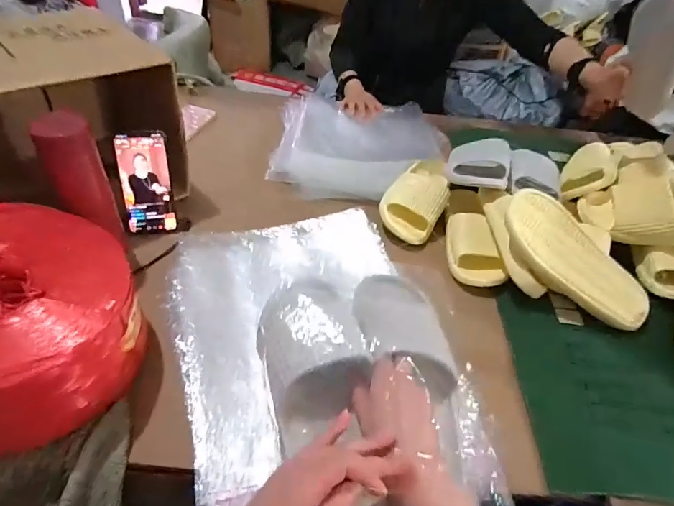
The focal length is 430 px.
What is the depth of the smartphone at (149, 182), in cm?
69.9
